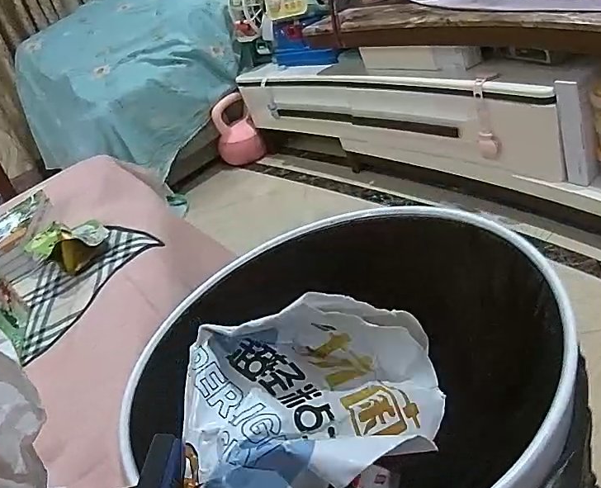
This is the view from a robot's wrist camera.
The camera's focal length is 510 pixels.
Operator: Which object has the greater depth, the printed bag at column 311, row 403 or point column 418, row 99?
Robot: point column 418, row 99
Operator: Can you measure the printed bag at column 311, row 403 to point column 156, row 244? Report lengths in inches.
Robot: 13.5
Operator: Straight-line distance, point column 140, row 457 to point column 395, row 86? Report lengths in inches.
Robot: 43.8
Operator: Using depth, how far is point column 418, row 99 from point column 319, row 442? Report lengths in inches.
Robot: 44.6
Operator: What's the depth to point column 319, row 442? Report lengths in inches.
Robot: 3.6
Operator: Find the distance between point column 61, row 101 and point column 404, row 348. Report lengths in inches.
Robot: 81.3
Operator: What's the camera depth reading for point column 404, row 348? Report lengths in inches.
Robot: 4.6
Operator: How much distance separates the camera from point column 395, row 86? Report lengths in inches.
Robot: 45.6
